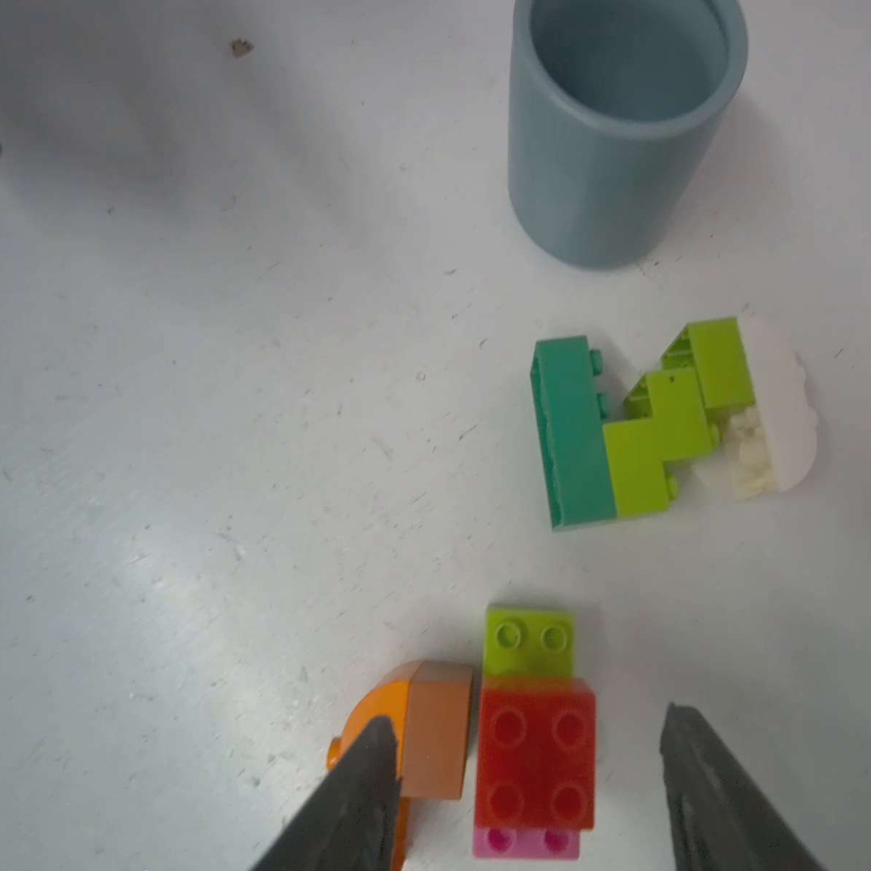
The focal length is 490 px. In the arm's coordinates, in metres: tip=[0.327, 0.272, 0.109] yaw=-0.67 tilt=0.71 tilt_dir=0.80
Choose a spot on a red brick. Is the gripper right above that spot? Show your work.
Red brick: pixel (536, 755)
Spot straight below the gripper: (504, 692)
Offset right in the image ≈ 0.008 m
Offset up in the image ≈ -0.014 m
Image right, in the arm's axes = (cos(yaw), sin(yaw)) = (cos(-0.67), sin(-0.67)) = (0.784, -0.621)
Image up, in the arm's axes = (-sin(yaw), cos(yaw)) = (0.621, 0.784)
Move = offset right × image right + offset up × image up = 0.008 × (0.784, -0.621) + (-0.014) × (0.621, 0.784) = (-0.002, -0.016) m
Goal = tip + move = (0.327, 0.272) + (-0.002, -0.016) = (0.325, 0.256) m
Length of the move = √((-0.002)² + (-0.016)²) = 0.016 m
Lined up (within 0.02 m)? 0.016 < 0.02, so yes
